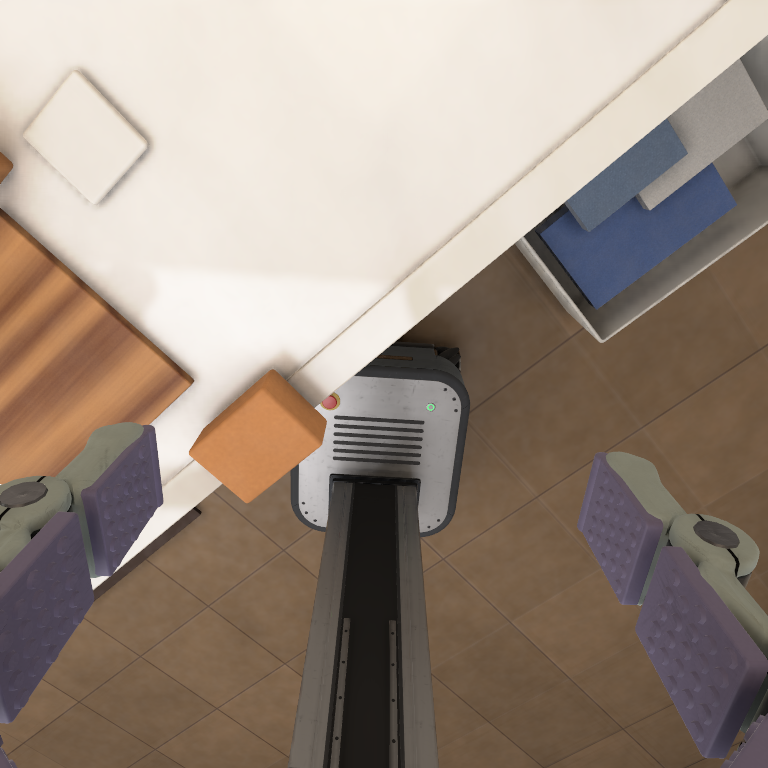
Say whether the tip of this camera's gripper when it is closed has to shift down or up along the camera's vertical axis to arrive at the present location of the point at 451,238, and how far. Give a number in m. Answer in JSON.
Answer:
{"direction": "up", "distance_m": 0.151}

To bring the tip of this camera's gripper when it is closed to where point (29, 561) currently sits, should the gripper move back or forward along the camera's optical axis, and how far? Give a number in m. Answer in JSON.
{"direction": "back", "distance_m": 0.050}

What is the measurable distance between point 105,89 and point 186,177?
0.09m

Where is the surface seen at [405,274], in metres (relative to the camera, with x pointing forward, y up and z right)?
(0.498, 0.099, 0.020)

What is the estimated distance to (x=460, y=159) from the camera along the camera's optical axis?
1.506 feet

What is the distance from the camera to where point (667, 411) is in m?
1.53

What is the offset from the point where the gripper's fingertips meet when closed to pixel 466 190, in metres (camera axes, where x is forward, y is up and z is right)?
(0.331, 0.188, 0.073)

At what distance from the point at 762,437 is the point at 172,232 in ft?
5.54

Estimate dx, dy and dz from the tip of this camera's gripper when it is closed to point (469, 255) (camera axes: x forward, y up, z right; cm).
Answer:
(34.8, 13.7, 7.8)

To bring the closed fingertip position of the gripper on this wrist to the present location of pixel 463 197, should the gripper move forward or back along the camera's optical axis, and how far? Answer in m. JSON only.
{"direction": "forward", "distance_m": 0.333}

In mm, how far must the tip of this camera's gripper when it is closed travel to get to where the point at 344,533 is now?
1051

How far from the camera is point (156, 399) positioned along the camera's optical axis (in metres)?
0.54

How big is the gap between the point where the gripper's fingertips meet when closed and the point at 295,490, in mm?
1254

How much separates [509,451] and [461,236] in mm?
1192

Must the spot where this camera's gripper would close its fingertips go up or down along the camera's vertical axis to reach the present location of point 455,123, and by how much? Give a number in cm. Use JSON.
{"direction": "up", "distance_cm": 23.6}

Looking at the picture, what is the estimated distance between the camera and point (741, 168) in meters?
1.27

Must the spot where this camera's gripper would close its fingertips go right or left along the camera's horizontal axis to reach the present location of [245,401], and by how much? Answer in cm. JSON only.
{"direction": "left", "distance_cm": 12.2}

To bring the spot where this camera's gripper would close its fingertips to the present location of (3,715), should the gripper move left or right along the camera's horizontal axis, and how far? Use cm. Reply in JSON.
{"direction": "left", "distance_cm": 5.7}

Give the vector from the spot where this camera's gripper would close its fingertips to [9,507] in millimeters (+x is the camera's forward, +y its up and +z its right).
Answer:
(-39, 1, -65)

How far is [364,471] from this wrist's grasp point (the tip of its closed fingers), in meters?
1.20
